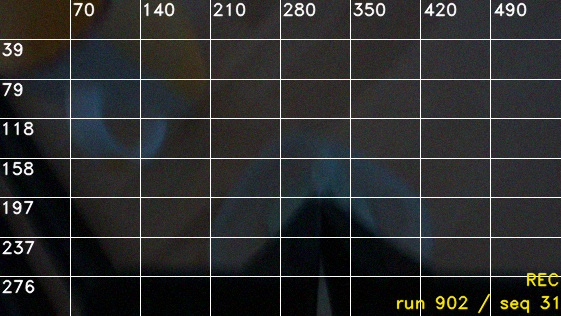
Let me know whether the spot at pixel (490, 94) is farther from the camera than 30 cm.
no
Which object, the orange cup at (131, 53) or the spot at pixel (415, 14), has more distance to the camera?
the spot at pixel (415, 14)
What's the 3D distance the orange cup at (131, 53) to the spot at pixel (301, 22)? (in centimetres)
around 13 cm
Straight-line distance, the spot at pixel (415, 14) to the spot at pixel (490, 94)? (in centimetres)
around 7 cm
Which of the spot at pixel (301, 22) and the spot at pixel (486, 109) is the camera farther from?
the spot at pixel (301, 22)
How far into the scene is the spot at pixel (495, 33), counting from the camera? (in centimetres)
around 18 cm
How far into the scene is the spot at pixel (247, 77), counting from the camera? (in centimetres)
around 20 cm
